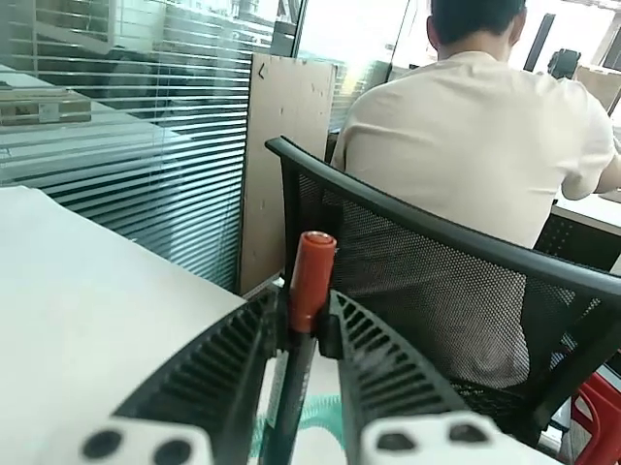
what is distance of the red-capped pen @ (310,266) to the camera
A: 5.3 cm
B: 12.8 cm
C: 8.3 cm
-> B: 12.8 cm
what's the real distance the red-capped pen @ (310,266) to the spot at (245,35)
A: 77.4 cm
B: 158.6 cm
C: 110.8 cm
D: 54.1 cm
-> C: 110.8 cm
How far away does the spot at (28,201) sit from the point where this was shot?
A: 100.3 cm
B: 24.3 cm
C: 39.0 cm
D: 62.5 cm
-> D: 62.5 cm
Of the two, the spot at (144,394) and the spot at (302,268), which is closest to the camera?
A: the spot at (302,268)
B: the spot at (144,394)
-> B: the spot at (144,394)
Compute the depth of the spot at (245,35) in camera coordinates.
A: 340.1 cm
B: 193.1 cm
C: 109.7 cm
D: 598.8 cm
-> C: 109.7 cm
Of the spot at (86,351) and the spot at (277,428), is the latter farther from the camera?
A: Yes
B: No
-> B: No
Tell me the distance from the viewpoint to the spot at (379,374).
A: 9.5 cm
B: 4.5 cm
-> A: 9.5 cm
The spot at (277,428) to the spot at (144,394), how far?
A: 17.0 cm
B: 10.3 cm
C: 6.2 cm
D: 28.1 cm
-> C: 6.2 cm
